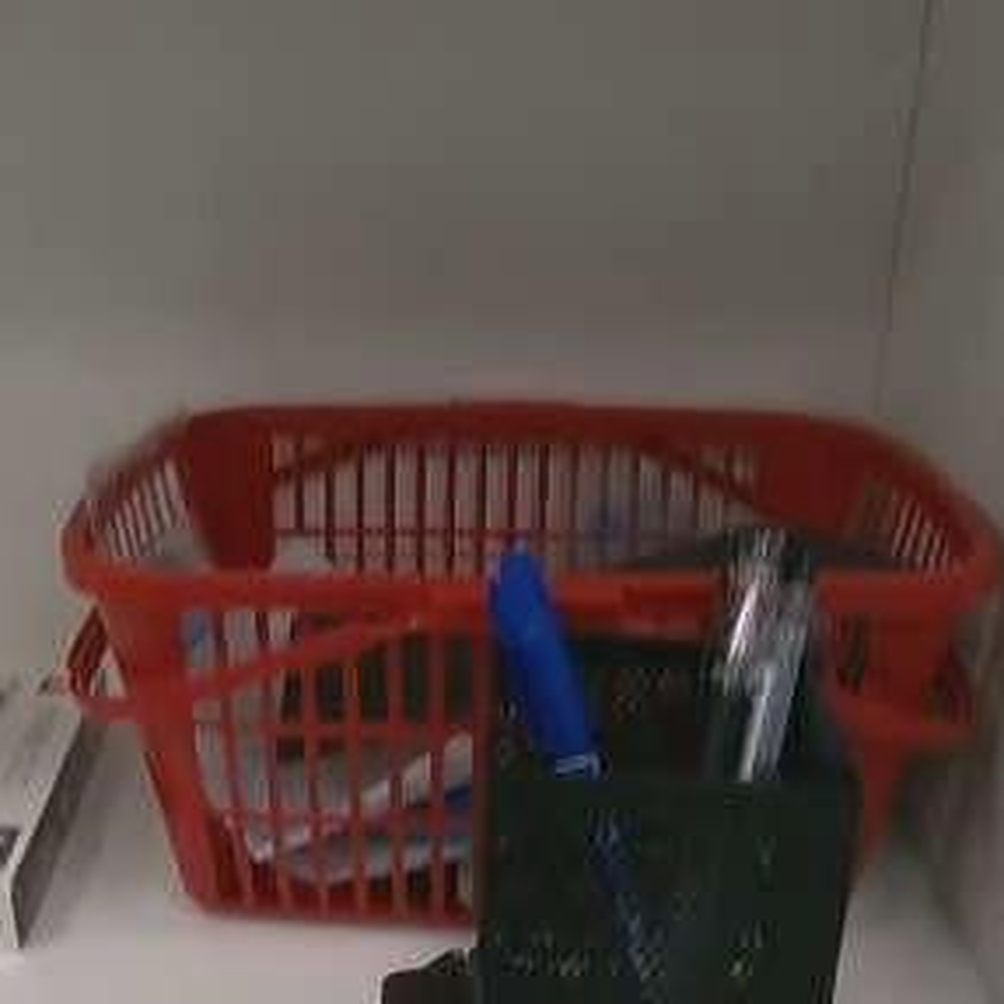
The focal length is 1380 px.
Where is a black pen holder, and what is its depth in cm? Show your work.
Pixel: (669, 869)
Edge pixels: (487, 830), (850, 857)
Size in pixels = √((850 − 487)² + (857 − 830)²) = 364 px
Actual size ≈ 6.9 cm
Depth = focal length × actual size / size in pixels = 1380 × 6.9 / 364 = 26.2 cm
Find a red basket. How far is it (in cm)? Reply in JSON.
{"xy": [320, 641], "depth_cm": 33.6}
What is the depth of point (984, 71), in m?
0.39
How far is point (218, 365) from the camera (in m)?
0.50
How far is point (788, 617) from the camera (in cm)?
30.8
